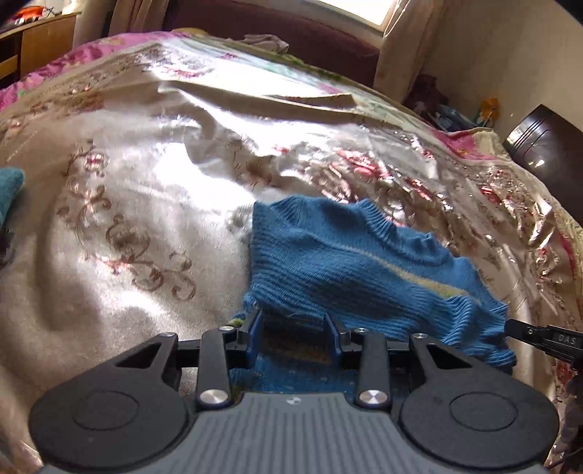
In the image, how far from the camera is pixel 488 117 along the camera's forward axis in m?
1.30

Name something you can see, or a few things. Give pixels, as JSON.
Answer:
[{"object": "teal cloth", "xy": [9, 190]}]

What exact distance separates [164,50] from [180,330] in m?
0.81

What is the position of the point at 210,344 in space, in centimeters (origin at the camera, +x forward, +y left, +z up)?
(8.8, 2.9, -3.2)

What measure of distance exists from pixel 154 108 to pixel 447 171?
2.300ft

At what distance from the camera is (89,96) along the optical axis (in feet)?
0.93

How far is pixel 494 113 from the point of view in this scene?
4.162 ft

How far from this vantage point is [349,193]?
0.36m

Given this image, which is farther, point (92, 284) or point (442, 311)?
point (442, 311)

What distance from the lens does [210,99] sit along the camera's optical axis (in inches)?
14.86

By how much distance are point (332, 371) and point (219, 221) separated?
0.520 feet

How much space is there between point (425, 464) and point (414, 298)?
8.26 inches

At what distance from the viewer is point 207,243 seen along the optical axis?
218mm

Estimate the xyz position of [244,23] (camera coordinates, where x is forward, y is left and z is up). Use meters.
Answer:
(1.383, 0.340, 1.611)

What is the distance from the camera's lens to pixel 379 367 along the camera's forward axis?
7.3 cm

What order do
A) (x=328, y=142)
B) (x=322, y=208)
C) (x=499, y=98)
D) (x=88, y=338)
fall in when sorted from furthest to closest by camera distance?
(x=499, y=98)
(x=328, y=142)
(x=322, y=208)
(x=88, y=338)

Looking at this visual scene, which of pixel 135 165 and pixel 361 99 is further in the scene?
pixel 361 99

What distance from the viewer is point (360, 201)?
1.072 feet
